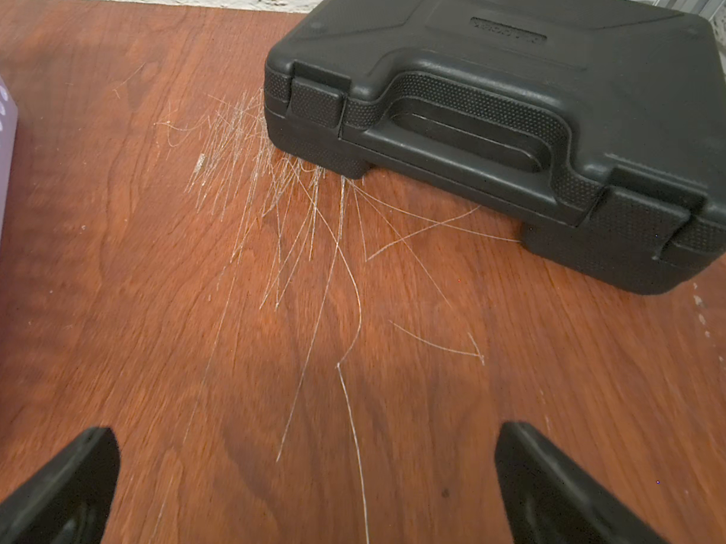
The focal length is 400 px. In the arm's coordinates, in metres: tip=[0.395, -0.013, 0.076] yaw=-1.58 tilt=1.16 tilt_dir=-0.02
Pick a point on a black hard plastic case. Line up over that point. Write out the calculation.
Black hard plastic case: at (539, 96)
Going straight down, the gripper lands at: (309, 494)
Gap right in the picture: about 0.106 m
Gap up in the picture: about 0.142 m
Picture right, in the arm's axes = (cos(yaw), sin(yaw)) = (cos(-1.58), sin(-1.58)) = (-0.009, -1.000)
Picture up, in the arm's axes = (-sin(yaw), cos(yaw)) = (1.000, -0.009)
Move = gap right * picture right + gap up * picture up = 0.106 * (-0.009, -1.000) + 0.142 * (1.000, -0.009) = (0.141, -0.107) m
Goal = tip + move = (0.395, -0.013) + (0.141, -0.107) = (0.536, -0.120) m
Distance to move = sqrt(0.141^2 + (-0.107)^2) = 0.177 m
Lined up already (within 0.02 m)? 0.177 >= 0.02, so no
